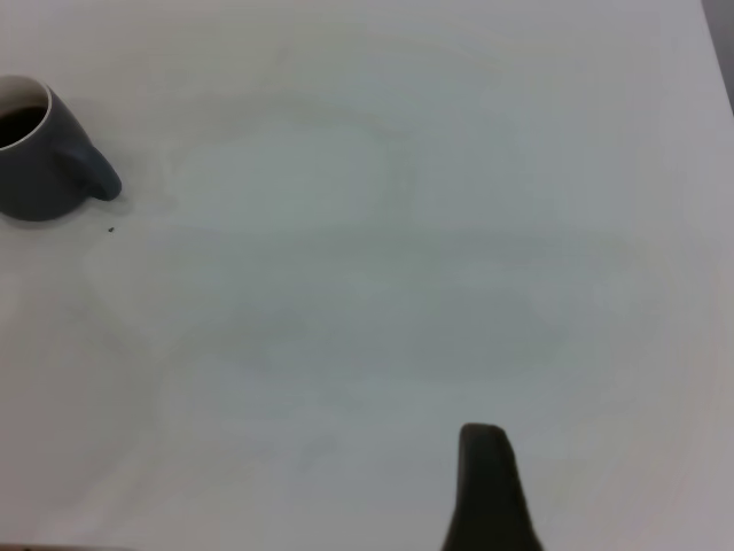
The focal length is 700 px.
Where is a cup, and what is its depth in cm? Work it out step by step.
Location: (52, 167)
Edges: (60, 100), (60, 216)
Apparent size = 216 - 100 = 116 px
Physical size ≈ 9.5 cm
Depth = focal length * physical size / apparent size = 700 * 9.5 / 116 = 57.3 cm
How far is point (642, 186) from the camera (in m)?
0.578
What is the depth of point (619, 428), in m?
0.479
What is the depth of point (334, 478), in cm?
46.5
